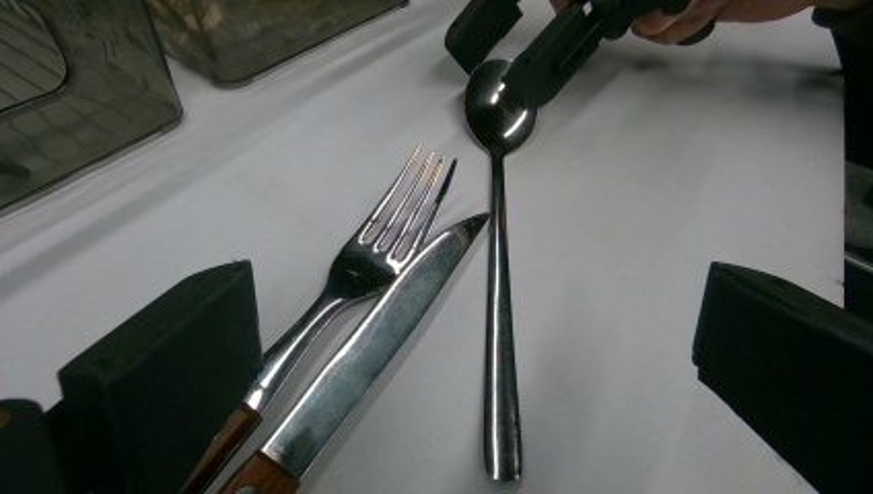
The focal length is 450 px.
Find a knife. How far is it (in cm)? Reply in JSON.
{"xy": [375, 332], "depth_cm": 13.8}
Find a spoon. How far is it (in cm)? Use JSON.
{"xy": [499, 309], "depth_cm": 14.9}
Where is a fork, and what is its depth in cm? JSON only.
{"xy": [355, 270], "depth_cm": 15.0}
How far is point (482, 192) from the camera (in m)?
0.186
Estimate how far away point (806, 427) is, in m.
0.065
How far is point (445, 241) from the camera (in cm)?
16.3
